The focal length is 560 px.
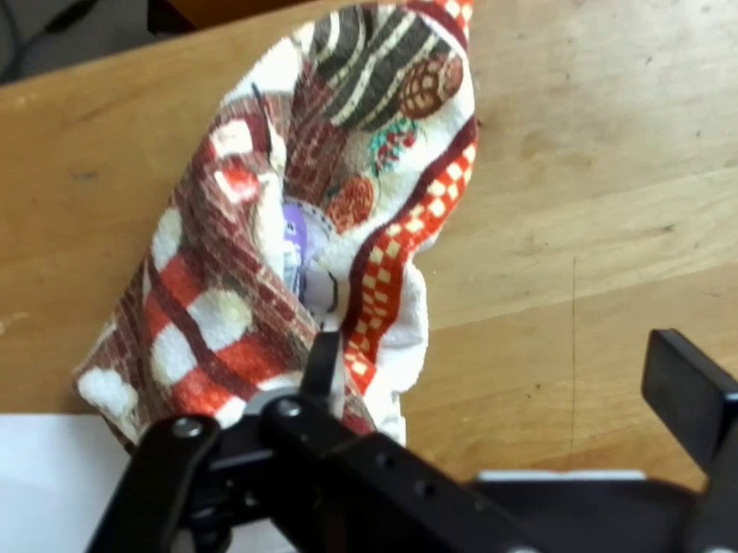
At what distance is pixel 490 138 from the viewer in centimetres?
30.3

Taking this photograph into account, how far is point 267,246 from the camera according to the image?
0.826 feet

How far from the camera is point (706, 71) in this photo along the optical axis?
0.958 feet

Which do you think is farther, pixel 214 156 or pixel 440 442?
pixel 440 442

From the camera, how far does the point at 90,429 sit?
334mm

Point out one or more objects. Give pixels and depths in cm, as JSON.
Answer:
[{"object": "desk", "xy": [550, 216], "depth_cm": 30.2}, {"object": "white paper", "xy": [11, 475], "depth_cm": 34.1}, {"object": "patterned cloth", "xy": [220, 306], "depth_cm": 25.8}]

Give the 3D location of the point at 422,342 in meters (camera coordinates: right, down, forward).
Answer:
(0.027, 0.033, 0.285)

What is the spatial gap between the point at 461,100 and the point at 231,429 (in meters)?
0.202

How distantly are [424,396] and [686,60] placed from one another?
0.751ft

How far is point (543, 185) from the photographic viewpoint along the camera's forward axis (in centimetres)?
30.2

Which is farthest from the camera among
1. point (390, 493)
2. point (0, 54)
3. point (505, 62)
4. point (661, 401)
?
point (0, 54)

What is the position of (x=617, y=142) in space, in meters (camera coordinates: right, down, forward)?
(0.133, -0.072, 0.297)

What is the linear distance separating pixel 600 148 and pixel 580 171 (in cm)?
1.6

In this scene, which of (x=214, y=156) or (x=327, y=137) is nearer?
(x=214, y=156)

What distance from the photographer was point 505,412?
312mm

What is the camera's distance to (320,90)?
0.269 m

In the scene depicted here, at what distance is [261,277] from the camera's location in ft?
0.815

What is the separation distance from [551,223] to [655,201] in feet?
0.183
